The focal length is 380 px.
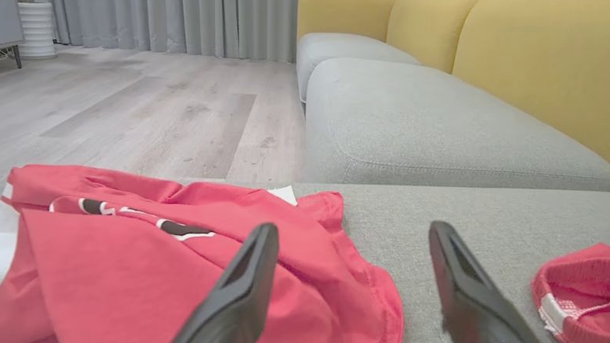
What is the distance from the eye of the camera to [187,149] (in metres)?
1.483

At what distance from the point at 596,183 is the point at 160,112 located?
1.761 metres

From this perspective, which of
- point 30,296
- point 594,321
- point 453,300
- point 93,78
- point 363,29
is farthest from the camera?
point 363,29

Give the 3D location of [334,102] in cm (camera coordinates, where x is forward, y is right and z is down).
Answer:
(89.0, 7.0, -15.9)

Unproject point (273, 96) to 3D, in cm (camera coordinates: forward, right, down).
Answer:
(234.6, -17.8, -44.1)

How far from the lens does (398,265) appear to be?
0.263 meters

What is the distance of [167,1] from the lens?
3.407 meters

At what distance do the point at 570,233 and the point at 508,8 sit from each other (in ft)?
3.806

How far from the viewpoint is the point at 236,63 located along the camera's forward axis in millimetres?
3314

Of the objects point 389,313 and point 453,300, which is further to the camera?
point 389,313

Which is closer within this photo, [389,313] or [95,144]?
[389,313]

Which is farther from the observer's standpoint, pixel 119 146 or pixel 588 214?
pixel 119 146

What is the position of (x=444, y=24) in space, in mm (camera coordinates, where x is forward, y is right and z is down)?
(1673, 619, -652)

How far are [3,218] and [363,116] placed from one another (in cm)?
58.0

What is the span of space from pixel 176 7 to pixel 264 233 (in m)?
3.761

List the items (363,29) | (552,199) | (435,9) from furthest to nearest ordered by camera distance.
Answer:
(363,29) → (435,9) → (552,199)

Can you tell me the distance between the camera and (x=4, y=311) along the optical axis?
17.4cm

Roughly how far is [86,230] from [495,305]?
0.194m

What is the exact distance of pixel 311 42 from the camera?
2.185m

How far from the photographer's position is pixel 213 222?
8.92 inches

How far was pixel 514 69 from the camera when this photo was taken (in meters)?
1.121

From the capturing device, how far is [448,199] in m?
0.384

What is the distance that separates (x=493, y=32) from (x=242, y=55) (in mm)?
2665
